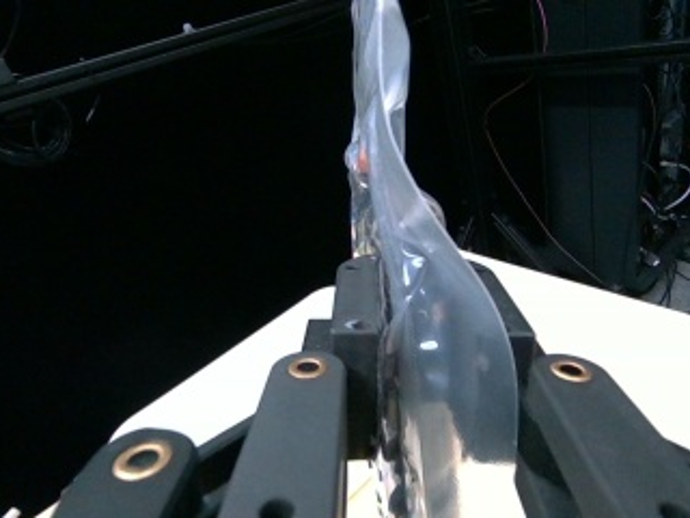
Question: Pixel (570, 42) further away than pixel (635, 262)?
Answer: no

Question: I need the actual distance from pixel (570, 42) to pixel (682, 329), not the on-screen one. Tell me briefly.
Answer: The distance from pixel (570, 42) to pixel (682, 329) is 37.5 inches.

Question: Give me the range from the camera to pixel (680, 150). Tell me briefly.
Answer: Pixel (680, 150) is at a depth of 57.0 inches.

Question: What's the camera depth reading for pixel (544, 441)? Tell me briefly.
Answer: Seen from the camera, pixel (544, 441) lies at a depth of 2.6 inches.

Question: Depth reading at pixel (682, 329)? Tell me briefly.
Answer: Pixel (682, 329) is at a depth of 16.2 inches.

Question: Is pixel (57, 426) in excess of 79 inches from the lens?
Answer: no

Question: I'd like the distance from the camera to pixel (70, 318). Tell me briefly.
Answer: Pixel (70, 318) appears at a camera distance of 36.7 inches.

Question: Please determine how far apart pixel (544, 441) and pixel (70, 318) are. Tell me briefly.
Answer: Measured in 3D, the distance from pixel (544, 441) to pixel (70, 318) is 40.9 inches.

